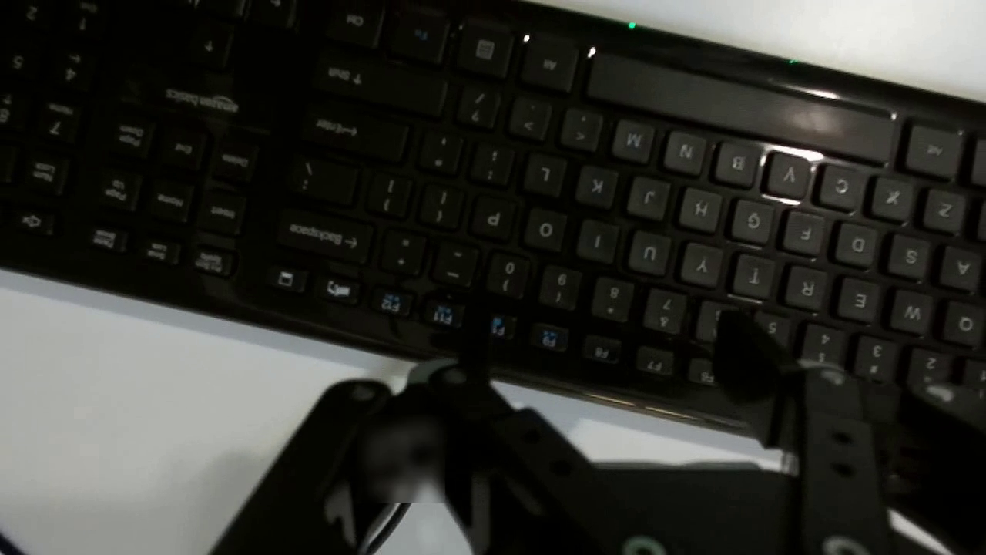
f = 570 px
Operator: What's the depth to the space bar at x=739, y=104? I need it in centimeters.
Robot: Roughly 20.2 centimeters.
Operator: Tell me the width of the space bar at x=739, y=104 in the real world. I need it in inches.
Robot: Roughly 0.7 inches.
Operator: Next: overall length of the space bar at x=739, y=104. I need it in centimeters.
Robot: Roughly 11.1 centimeters.
